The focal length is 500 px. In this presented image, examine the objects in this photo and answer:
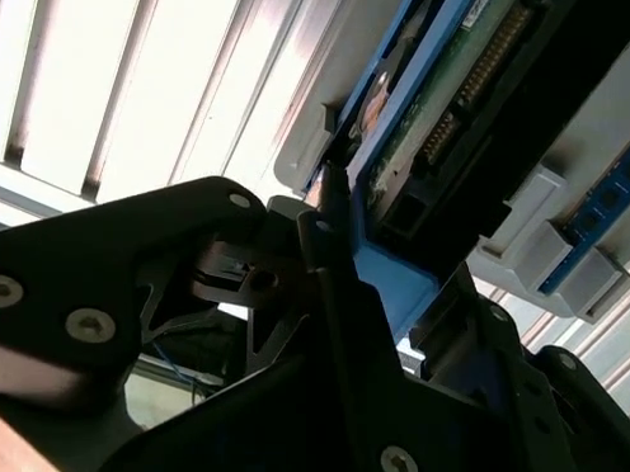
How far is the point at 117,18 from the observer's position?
0.776 feet

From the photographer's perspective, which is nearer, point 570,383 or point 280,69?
point 570,383

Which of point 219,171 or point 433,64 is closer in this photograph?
point 433,64

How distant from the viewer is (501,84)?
9.4cm

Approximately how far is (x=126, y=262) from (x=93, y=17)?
7.87 inches

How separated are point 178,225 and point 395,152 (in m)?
0.055

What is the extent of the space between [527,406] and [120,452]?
6.4 centimetres

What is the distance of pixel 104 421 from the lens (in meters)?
0.066

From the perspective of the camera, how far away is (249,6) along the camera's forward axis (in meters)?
0.232

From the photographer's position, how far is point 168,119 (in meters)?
0.258

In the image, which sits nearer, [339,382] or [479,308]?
[339,382]

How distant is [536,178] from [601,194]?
3.7cm

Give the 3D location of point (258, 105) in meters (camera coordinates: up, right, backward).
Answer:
(0.064, -0.028, -0.253)

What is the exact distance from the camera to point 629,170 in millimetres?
241

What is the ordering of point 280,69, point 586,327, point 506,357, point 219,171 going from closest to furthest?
point 506,357, point 280,69, point 219,171, point 586,327

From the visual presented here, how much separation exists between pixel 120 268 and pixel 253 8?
0.187 meters

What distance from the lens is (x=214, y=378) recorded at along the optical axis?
1125mm

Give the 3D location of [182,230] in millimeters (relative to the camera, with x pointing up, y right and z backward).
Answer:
(1, -24, -94)

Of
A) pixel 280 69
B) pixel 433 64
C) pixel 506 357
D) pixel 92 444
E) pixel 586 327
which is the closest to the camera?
pixel 92 444

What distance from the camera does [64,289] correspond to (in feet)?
0.233

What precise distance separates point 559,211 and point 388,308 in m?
0.192

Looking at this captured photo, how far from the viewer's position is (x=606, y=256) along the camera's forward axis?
274mm

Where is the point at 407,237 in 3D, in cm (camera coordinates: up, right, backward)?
(0.0, 2.1, -11.1)
